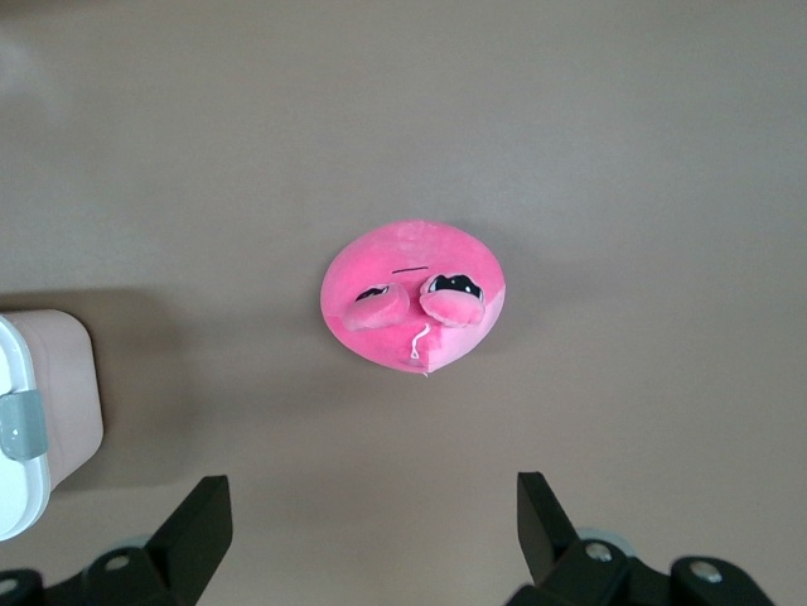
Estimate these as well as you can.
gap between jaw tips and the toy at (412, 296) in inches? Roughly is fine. Roughly 11 in.
